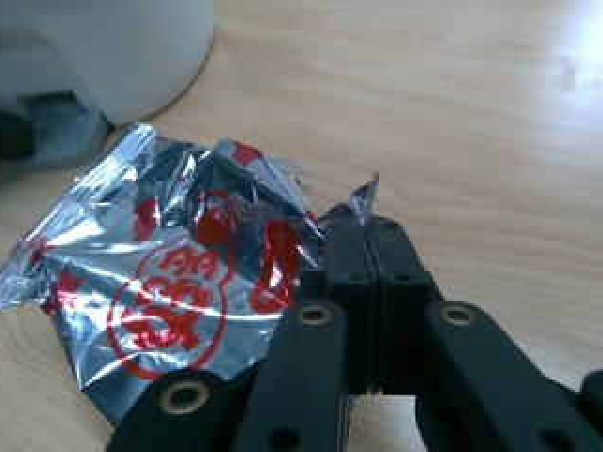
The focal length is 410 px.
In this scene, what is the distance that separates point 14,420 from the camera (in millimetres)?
161

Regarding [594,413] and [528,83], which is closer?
[594,413]

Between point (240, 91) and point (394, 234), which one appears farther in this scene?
point (240, 91)

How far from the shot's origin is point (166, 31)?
0.269 m

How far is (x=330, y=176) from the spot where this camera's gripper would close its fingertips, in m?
0.110

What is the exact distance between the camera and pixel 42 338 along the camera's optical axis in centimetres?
18.3

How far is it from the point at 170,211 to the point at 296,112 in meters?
0.137

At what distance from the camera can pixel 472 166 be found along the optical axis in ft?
0.666

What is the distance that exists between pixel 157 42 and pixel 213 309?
213 millimetres

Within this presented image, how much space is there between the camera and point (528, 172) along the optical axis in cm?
19.4

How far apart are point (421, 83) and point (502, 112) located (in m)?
0.055

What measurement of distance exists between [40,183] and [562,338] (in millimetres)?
285

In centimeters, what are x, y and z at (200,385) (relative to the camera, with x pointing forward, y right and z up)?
(5.8, -1.4, -2.2)

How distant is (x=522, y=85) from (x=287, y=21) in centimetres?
20.1

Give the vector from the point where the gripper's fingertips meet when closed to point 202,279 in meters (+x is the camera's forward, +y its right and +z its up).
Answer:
(0.017, -0.046, -0.010)

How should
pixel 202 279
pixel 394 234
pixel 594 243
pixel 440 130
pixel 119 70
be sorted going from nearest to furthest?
pixel 394 234
pixel 202 279
pixel 594 243
pixel 440 130
pixel 119 70

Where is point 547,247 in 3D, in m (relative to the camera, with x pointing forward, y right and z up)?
(0.166, 0.103, -0.009)

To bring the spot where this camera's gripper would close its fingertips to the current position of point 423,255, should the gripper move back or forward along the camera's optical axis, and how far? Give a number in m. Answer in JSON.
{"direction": "forward", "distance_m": 0.063}

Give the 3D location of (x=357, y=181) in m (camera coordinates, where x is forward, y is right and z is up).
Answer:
(0.210, 0.029, 0.023)

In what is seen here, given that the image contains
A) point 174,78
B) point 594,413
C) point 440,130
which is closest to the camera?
point 594,413

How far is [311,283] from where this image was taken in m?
0.090

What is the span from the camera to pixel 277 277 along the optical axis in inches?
4.92

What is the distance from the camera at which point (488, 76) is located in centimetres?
24.9

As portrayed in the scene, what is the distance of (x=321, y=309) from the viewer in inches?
2.87

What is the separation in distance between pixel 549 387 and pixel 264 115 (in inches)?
9.29

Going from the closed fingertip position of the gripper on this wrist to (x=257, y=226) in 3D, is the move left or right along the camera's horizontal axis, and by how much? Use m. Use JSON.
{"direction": "left", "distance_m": 0.030}

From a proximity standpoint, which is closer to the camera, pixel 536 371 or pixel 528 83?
pixel 536 371
